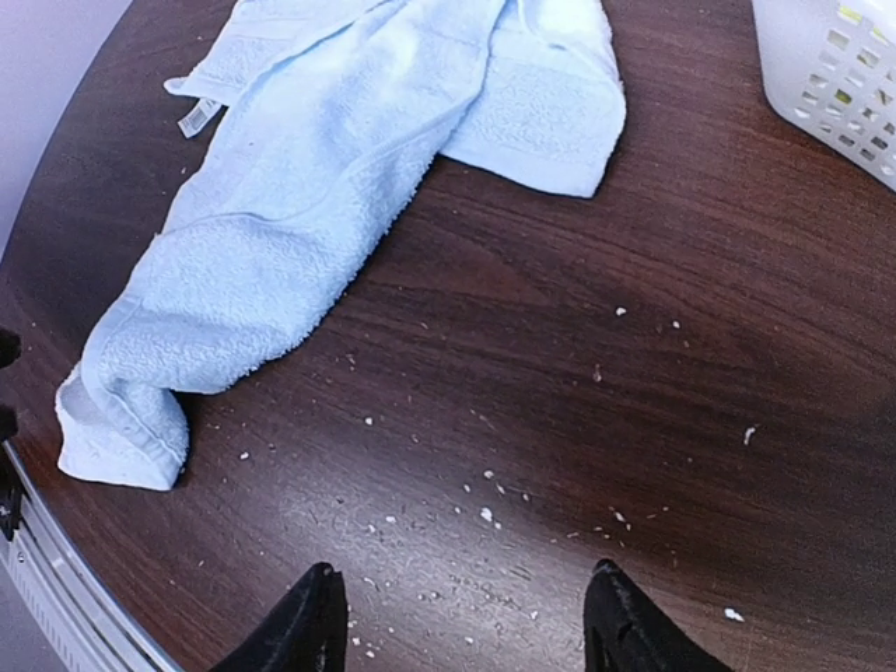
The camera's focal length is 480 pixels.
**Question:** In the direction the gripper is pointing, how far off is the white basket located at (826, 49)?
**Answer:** 2.3 inches along the approach axis.

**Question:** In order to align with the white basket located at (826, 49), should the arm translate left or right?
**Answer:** Right, no doubt.

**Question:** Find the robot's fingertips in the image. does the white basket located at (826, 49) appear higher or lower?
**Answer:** In the image, the white basket located at (826, 49) appears higher than the robot's fingertips.

